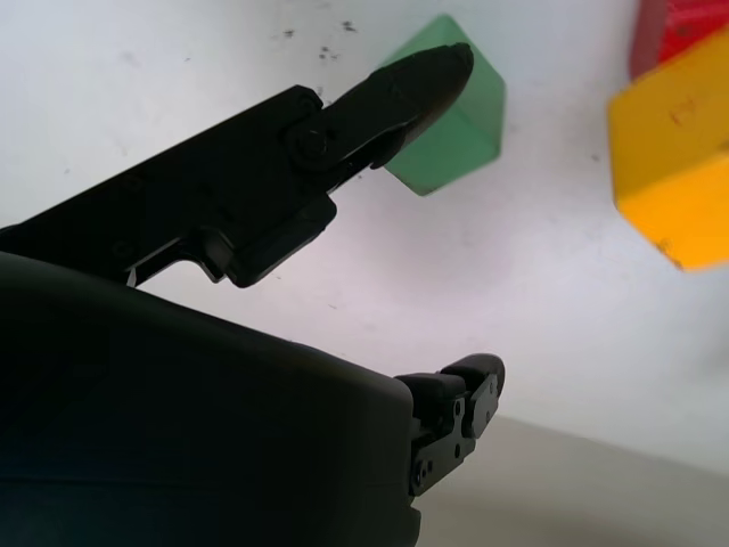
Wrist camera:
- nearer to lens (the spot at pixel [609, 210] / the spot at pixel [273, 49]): the spot at pixel [273, 49]
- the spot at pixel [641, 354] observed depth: 17.0 in
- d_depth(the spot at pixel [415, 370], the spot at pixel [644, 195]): 18.5 in
